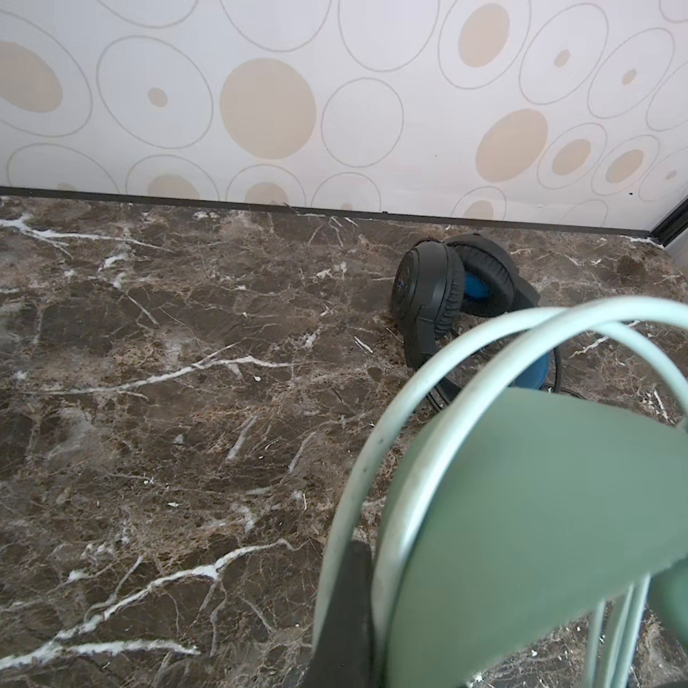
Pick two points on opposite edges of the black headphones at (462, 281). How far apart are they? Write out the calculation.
True size ≈ 14.3 cm
Endpoints: (393, 318), (510, 256)
Size in pixels = √((510 − 393)² + (318 − 256)²) = 132 px
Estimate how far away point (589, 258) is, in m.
0.635
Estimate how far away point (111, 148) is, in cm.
42.5
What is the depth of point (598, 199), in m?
0.676
